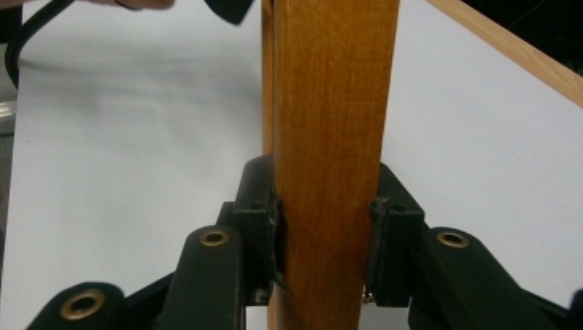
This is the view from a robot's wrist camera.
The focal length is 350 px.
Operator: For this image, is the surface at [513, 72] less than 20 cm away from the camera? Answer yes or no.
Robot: No
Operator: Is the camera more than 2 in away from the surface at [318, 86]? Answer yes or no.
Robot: Yes
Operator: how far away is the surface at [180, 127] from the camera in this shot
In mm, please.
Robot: About 298 mm
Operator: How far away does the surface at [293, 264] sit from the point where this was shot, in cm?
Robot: About 8.6 cm
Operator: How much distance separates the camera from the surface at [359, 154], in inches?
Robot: About 3.0 in
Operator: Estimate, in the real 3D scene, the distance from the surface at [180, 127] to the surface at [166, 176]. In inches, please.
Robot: About 2.2 in
